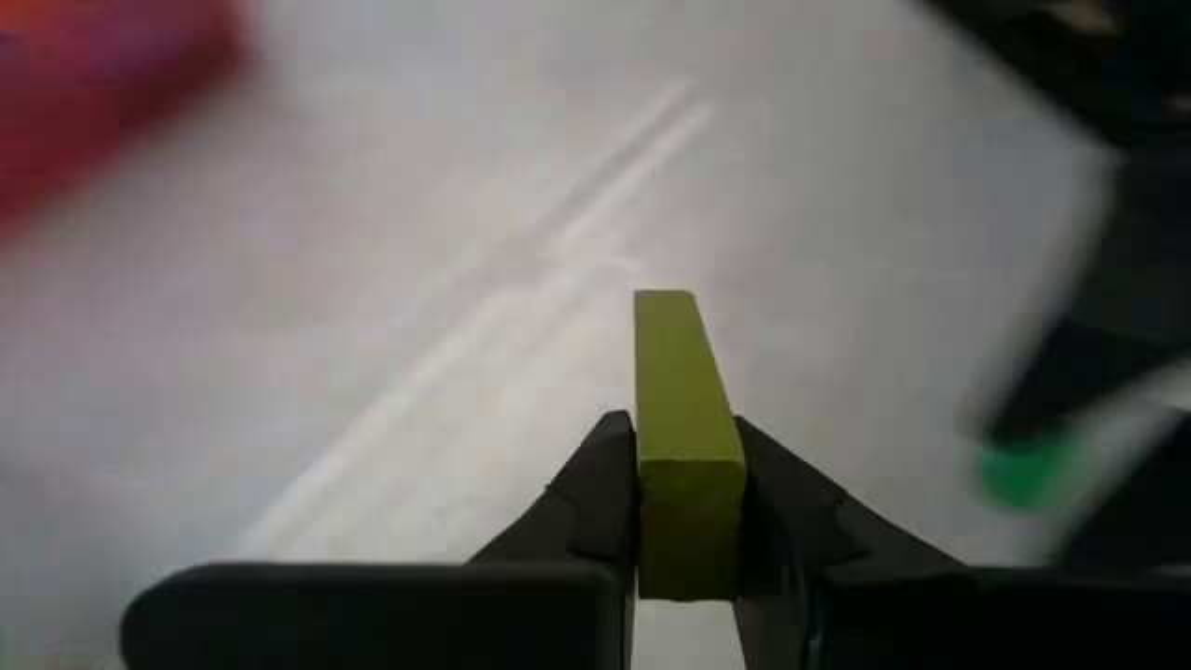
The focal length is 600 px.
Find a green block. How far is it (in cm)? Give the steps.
Location: (693, 475)
Edge pixels: (639, 446), (739, 444)
Apparent span = √((739 - 639)² + (446 - 444)²) = 100 px
Actual span ≈ 1.4 cm
Distance = focal length × actual span / apparent span = 600 × 1.4 / 100 = 8.4 cm
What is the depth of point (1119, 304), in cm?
13.2
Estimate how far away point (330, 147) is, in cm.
27.9
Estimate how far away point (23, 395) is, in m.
0.211
